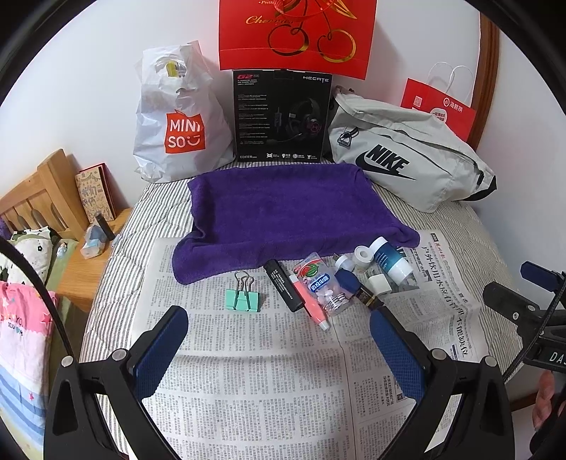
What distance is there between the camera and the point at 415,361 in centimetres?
6.1

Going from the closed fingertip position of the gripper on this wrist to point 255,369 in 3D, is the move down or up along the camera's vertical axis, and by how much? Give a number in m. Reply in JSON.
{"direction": "down", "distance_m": 0.097}

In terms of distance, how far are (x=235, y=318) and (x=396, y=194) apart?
422 mm

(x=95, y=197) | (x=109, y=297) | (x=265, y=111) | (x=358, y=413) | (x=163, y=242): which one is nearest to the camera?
(x=358, y=413)

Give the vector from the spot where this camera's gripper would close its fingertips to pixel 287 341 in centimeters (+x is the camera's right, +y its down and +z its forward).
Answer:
(1.0, 7.7, 10.5)

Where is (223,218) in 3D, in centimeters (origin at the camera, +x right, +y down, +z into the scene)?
(-9.8, -4.7, 36.7)

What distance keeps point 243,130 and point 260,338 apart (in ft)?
1.40

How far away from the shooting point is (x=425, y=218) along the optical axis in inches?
15.74

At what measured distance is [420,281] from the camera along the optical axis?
0.29 m

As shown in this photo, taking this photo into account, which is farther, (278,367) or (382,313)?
(278,367)

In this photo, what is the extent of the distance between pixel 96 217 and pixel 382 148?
79.1 centimetres

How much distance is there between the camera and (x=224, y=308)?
0.27 meters

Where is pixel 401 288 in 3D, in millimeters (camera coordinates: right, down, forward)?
(186, 65, 289)

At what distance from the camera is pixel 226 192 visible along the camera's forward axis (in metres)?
0.41

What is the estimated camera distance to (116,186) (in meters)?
0.60

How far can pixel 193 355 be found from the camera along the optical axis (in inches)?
8.56

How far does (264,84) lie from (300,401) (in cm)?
52.8

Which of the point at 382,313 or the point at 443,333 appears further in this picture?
the point at 443,333

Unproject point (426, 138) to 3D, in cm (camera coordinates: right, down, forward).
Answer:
(30.9, -22.5, 33.7)

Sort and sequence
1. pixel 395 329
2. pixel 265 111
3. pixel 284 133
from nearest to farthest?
pixel 395 329, pixel 265 111, pixel 284 133

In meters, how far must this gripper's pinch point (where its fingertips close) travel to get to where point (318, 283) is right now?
0.14

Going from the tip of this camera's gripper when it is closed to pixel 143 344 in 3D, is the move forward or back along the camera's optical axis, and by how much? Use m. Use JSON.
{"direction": "back", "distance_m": 0.061}

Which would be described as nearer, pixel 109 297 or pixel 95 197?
pixel 109 297

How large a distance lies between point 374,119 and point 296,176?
0.23 metres

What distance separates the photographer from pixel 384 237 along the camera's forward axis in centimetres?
32.0

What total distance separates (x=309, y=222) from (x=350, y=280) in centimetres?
14.1

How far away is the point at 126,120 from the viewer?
441 millimetres
